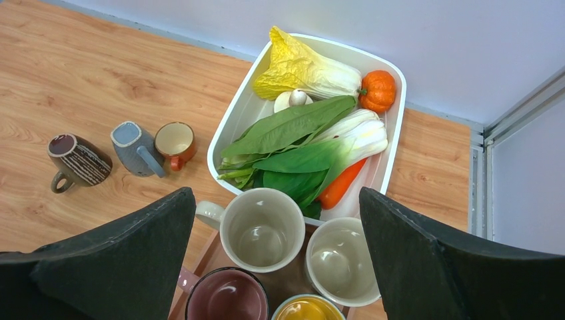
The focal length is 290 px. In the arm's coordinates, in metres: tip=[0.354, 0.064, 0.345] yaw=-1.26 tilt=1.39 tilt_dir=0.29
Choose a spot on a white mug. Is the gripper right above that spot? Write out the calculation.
White mug: pixel (340, 271)
Going straight down, the gripper lands at: (262, 274)
Offset right in the picture ≈ 0.114 m
Offset up in the picture ≈ 0.000 m
Picture right, in the arm's axes = (cos(yaw), sin(yaw)) = (cos(-1.26), sin(-1.26)) = (0.306, -0.952)
Picture up, in the arm's axes = (-sin(yaw), cos(yaw)) = (0.952, 0.306)
Move = offset right × picture right + offset up × picture up = 0.114 × (0.306, -0.952) + 0.000 × (0.952, 0.306) = (0.035, -0.109) m
Target = tip + move = (0.354, 0.064) + (0.035, -0.109) = (0.389, -0.045) m
Length of the move = √(0.035² + (-0.109)²) = 0.114 m
Lined up (within 0.02 m)? 0.114 ≥ 0.02, so no
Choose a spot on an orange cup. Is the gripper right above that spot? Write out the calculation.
Orange cup: pixel (175, 145)
Going straight down, the gripper lands at: (262, 274)
Offset right in the picture ≈ -0.148 m
Offset up in the picture ≈ 0.191 m
Picture right, in the arm's axes = (cos(yaw), sin(yaw)) = (cos(-1.26), sin(-1.26)) = (0.306, -0.952)
Picture up, in the arm's axes = (-sin(yaw), cos(yaw)) = (0.952, 0.306)
Move = offset right × picture right + offset up × picture up = -0.148 × (0.306, -0.952) + 0.191 × (0.952, 0.306) = (0.137, 0.199) m
Target = tip + move = (0.354, 0.064) + (0.137, 0.199) = (0.491, 0.263) m
Length of the move = √(0.137² + 0.199²) = 0.242 m
Lined up (within 0.02 m)? 0.242 ≥ 0.02, so no
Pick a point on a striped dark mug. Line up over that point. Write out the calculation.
Striped dark mug: pixel (83, 163)
Going straight down, the gripper lands at: (262, 274)
Offset right in the picture ≈ -0.282 m
Offset up in the picture ≈ 0.152 m
Picture right, in the arm's axes = (cos(yaw), sin(yaw)) = (cos(-1.26), sin(-1.26)) = (0.306, -0.952)
Picture up, in the arm's axes = (-sin(yaw), cos(yaw)) = (0.952, 0.306)
Move = offset right × picture right + offset up × picture up = -0.282 × (0.306, -0.952) + 0.152 × (0.952, 0.306) = (0.058, 0.315) m
Target = tip + move = (0.354, 0.064) + (0.058, 0.315) = (0.412, 0.379) m
Length of the move = √(0.058² + 0.315²) = 0.320 m
Lined up before the move (within 0.02 m)? 0.320 ≥ 0.02, so no
